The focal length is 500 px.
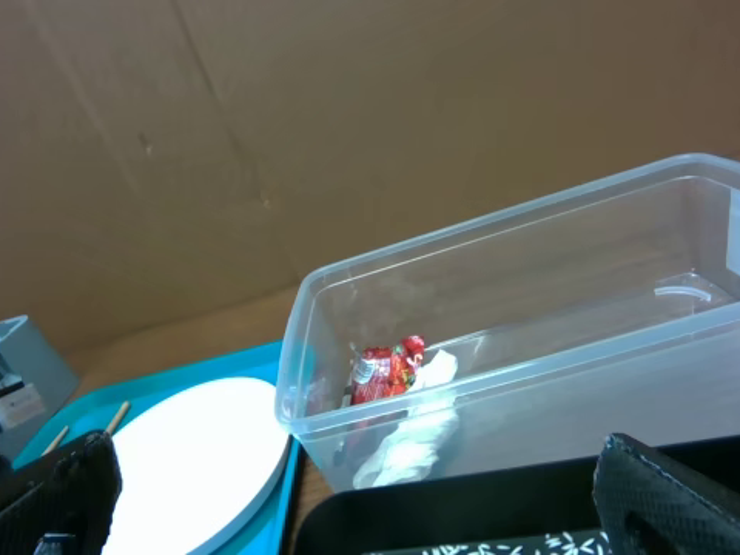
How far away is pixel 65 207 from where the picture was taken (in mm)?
610

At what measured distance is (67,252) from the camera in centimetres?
63.6

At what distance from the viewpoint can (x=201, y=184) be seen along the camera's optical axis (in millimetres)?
598

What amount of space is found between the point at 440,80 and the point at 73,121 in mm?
422

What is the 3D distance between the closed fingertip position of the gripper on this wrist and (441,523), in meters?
0.212

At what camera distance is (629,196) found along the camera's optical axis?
0.392 metres

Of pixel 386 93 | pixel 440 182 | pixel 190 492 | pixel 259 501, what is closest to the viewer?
pixel 259 501

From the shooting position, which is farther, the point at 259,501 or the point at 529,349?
the point at 529,349

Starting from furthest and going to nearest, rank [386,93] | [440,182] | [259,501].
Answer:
[440,182] → [386,93] → [259,501]

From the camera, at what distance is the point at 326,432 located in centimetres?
26.0

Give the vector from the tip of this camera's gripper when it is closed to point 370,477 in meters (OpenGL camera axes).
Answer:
(0.003, -0.080, -0.193)

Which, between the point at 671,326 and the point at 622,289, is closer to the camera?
the point at 671,326

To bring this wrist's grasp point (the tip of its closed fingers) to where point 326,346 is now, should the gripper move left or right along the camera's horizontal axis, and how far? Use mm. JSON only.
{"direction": "left", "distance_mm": 31}

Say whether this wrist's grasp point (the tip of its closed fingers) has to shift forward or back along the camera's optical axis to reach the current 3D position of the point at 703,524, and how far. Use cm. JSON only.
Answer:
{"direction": "back", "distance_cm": 2.7}

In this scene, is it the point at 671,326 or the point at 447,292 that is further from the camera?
the point at 447,292

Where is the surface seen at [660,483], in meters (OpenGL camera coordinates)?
(0.044, -0.031, -0.077)

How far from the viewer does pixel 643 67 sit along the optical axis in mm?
541

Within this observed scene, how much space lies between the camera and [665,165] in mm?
383

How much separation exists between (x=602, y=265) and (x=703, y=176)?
9.6cm

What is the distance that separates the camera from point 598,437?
0.906ft

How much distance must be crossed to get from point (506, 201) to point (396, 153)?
5.71 inches

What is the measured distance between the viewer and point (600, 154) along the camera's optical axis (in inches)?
22.95

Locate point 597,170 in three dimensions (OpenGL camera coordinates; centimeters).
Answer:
(26.6, 12.6, -59.1)

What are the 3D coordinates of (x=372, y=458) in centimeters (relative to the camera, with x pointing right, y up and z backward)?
(0.1, -10.0, -27.7)

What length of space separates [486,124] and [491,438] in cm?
39.9

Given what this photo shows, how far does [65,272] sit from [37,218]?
0.078m

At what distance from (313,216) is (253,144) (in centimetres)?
11.1
